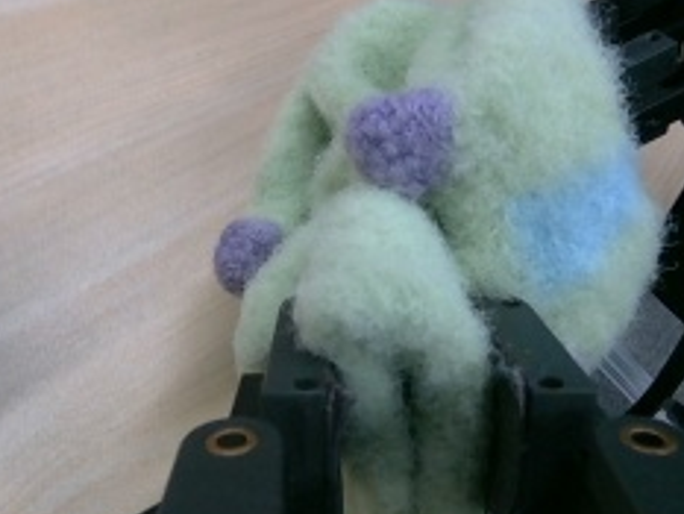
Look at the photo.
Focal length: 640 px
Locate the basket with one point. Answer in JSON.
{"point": null}
I want to know how far the green felt toy at (418, 368) is from the camera. Answer in centimetres. Answer in JSON.
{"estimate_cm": 8.0}
